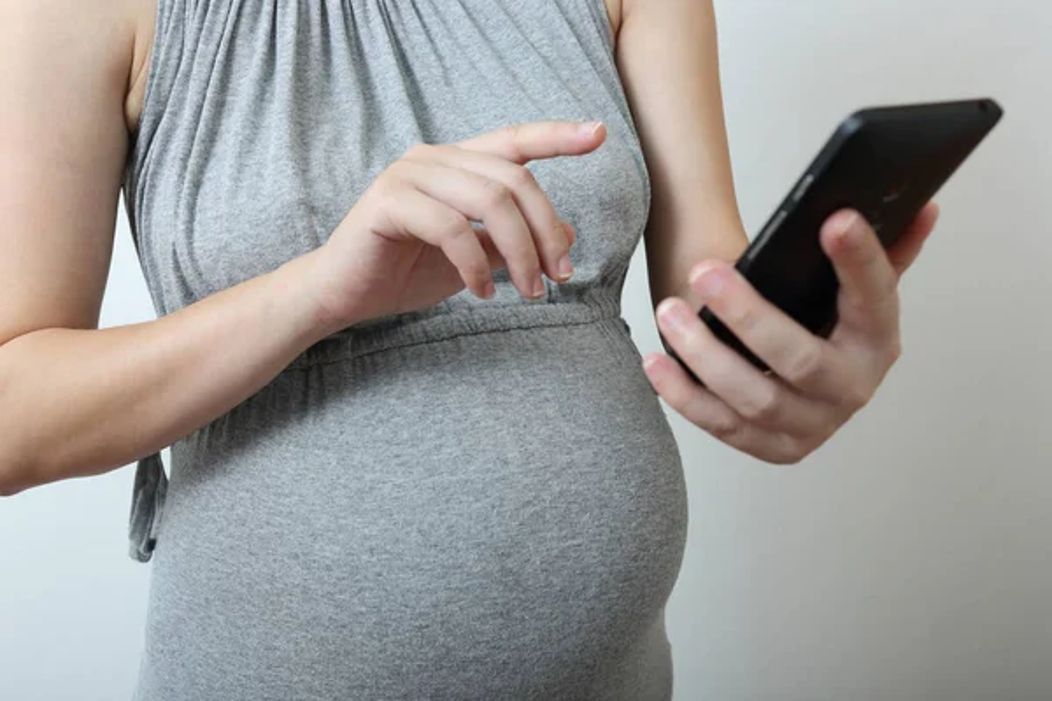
> What is the true length of the black smartphone at pixel (861, 183), not its size in pixels? Reply in plain English.
About 17.0 cm, I think.
